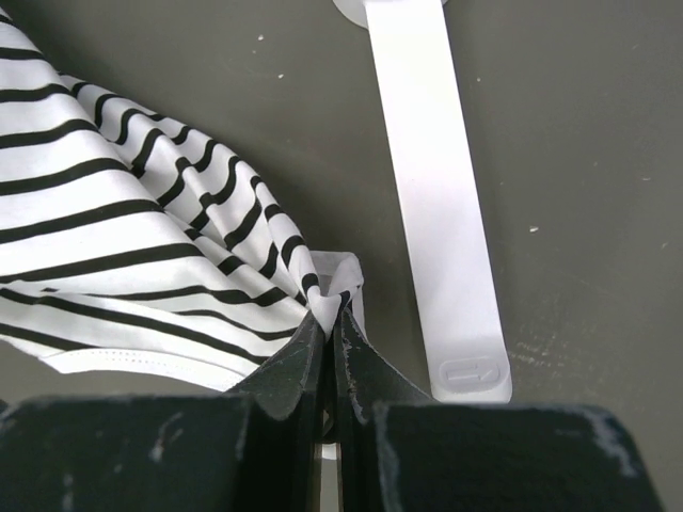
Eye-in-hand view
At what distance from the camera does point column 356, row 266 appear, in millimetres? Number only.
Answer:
157
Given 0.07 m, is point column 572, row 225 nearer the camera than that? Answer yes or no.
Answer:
No
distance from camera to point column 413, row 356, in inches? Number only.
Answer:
7.0
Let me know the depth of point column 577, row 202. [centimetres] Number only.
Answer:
16.6
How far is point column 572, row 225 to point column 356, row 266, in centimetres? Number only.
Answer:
8.9
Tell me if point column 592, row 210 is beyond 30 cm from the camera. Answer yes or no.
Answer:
No
